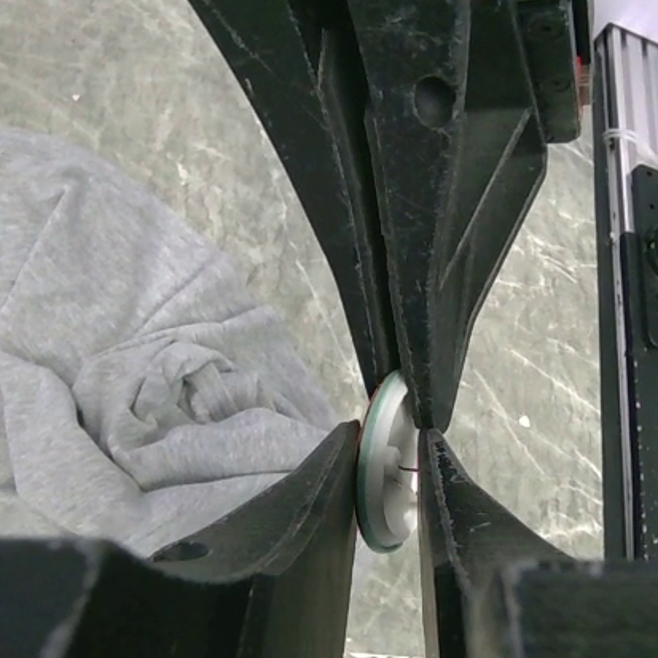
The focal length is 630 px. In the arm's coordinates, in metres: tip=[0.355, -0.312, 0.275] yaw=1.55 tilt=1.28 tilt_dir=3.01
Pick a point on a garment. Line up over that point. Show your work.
Garment: pixel (102, 386)
Where the gripper would land: (388, 441)
Error right in the image ~ -0.094 m
Error up in the image ~ 0.075 m
Image right, in the arm's axes = (cos(yaw), sin(yaw)) = (cos(1.55), sin(1.55)) = (0.021, 1.000)
Image up, in the arm's axes = (-sin(yaw), cos(yaw)) = (-1.000, 0.021)
Move = error right * image right + error up * image up = -0.094 * (0.021, 1.000) + 0.075 * (-1.000, 0.021) = (-0.077, -0.092) m
New position = tip + move = (0.355, -0.312) + (-0.077, -0.092) = (0.278, -0.404) m
Length of the move = sqrt((-0.077)**2 + (-0.092)**2) = 0.120 m
Lined up before moving (within 0.02 m)? 0.120 >= 0.02, so no
